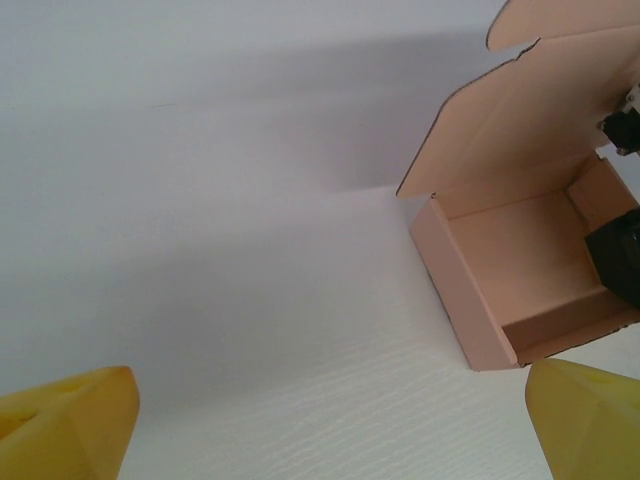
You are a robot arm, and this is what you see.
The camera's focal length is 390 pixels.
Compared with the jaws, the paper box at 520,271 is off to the right.
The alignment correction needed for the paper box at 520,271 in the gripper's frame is 0.14 m right and 0.07 m down.
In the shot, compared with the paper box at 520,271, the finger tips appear lower.
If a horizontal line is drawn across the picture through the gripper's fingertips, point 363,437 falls below it.
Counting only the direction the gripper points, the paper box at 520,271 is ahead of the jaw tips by 0.17 m.
